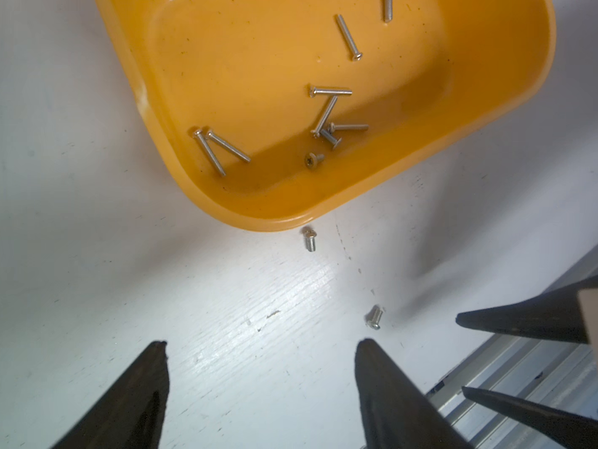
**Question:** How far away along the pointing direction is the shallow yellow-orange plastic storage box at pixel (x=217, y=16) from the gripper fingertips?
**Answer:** 15.5 centimeters

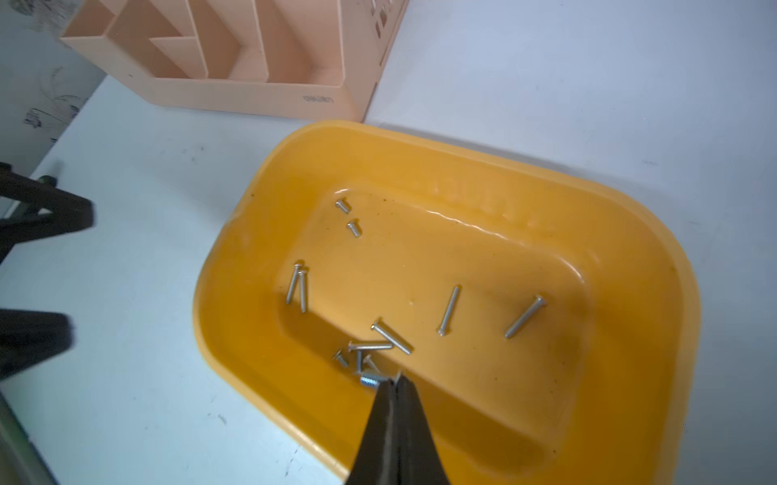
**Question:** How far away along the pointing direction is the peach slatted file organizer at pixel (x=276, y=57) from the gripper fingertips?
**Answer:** 23.9 centimeters

